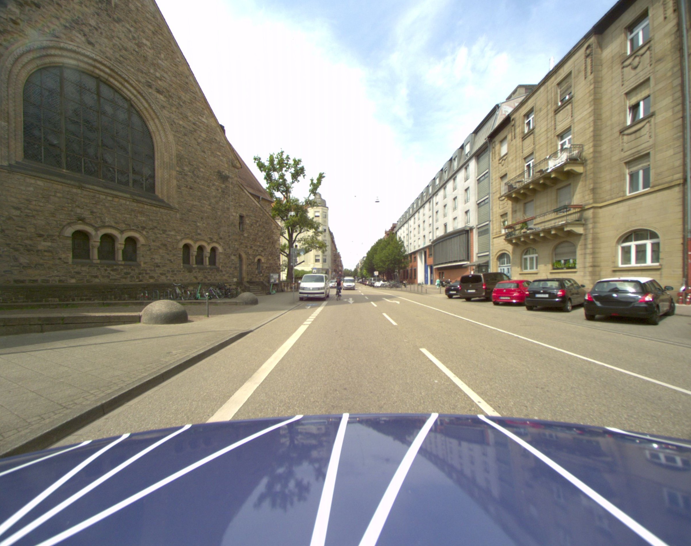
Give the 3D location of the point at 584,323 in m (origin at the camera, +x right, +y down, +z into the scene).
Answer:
(8.79, 1.86, 9.56)

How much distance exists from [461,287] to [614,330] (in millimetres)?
9498

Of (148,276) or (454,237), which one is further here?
(454,237)

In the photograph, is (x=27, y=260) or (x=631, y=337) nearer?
(x=631, y=337)

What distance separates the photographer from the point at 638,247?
1376cm

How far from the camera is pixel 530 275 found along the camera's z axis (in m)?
20.4

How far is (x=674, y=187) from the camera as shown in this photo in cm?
1177

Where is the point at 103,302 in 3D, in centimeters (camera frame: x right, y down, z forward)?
(-1237, 154, 1342)

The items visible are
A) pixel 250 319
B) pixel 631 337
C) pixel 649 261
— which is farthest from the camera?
pixel 649 261

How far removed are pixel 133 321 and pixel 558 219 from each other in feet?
77.0

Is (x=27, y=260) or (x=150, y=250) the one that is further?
(x=150, y=250)

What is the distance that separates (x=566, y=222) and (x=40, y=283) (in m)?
28.4

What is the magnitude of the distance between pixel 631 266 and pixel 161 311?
2149 cm

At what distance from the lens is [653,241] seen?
1322 cm

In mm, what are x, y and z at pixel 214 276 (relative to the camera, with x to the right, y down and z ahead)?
(-9653, 294, 19446)

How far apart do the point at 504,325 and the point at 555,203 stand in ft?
45.5

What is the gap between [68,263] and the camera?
12.4m

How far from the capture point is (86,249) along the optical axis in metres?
13.3

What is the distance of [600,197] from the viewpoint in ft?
50.0

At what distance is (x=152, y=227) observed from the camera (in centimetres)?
1571

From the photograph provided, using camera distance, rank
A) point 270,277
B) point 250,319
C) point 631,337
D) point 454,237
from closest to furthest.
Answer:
point 631,337, point 250,319, point 270,277, point 454,237

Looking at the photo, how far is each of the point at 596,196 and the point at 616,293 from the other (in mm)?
9584

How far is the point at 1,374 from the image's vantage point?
4.27 meters
